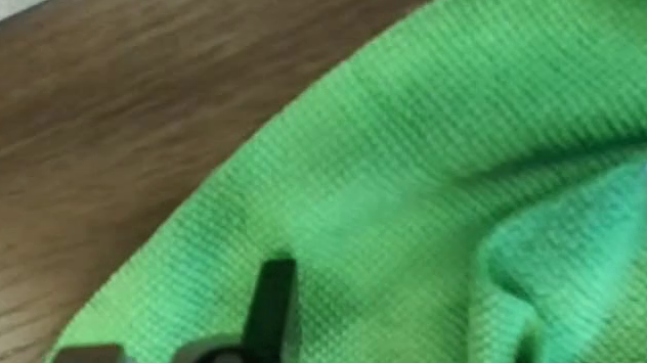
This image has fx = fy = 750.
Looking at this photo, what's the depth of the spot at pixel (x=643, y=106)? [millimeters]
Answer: 140
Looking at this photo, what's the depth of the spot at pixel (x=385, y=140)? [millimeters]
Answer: 148
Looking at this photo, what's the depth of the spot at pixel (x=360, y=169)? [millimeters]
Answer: 151
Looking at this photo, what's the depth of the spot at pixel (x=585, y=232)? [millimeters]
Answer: 147
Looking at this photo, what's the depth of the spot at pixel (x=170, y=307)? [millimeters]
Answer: 159
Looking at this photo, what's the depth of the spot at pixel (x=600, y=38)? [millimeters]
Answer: 140
